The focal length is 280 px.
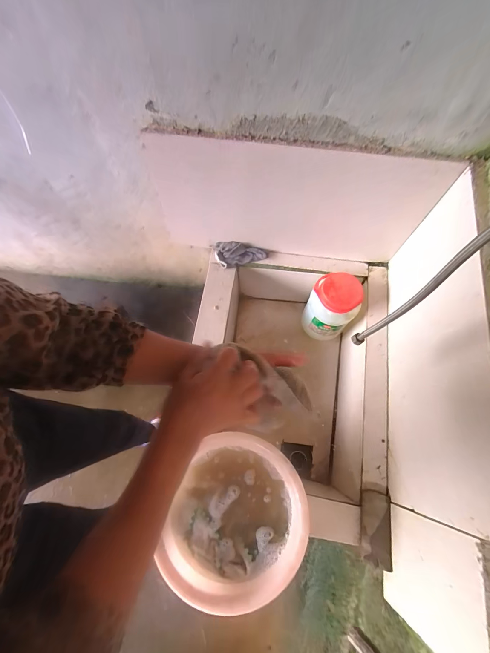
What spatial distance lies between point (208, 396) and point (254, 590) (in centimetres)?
55.8

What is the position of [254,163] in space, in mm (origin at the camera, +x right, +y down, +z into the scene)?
(24, -429, 790)

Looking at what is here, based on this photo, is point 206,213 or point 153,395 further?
point 153,395

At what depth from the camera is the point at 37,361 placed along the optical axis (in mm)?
288

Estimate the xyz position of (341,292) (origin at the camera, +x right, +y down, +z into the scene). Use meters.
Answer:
(0.313, -0.101, 0.923)

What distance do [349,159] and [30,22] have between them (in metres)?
0.722

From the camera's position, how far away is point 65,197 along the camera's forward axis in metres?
0.968

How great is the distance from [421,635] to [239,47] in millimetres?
1251

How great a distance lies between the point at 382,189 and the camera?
822 millimetres

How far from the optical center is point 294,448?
1.004 meters

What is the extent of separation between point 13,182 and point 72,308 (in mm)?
922

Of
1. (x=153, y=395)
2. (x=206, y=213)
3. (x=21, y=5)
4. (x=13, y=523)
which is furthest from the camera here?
(x=153, y=395)

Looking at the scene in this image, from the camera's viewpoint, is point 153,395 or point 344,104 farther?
point 153,395

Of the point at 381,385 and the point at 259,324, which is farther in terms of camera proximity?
the point at 259,324

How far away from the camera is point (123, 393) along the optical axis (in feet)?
3.677

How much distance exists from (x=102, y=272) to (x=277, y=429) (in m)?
1.064

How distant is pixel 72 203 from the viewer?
991 millimetres

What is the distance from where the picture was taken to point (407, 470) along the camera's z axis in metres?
0.725

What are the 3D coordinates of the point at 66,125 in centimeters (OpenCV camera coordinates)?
(-46.6, -51.4, 76.1)

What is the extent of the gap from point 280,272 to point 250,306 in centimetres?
20.6

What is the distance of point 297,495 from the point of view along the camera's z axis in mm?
663

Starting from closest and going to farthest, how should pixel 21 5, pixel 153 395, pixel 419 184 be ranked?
pixel 21 5 < pixel 419 184 < pixel 153 395

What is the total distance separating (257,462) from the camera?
2.272ft
